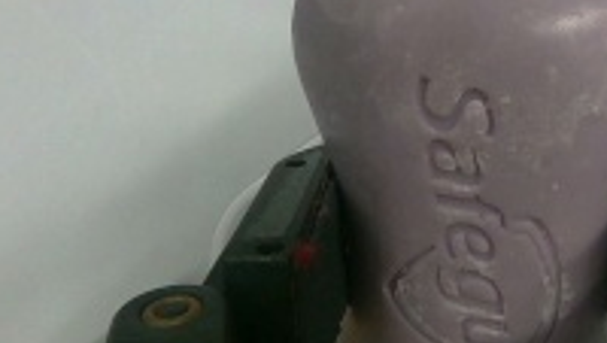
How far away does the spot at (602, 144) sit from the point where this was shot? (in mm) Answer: 75 mm
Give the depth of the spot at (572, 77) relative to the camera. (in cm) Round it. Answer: 7 cm
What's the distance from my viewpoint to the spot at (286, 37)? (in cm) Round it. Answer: 20 cm
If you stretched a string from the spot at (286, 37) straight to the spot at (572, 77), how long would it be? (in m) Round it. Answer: 0.14 m
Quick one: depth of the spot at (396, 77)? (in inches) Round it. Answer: 3 in
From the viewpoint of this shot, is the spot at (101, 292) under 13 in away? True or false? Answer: true
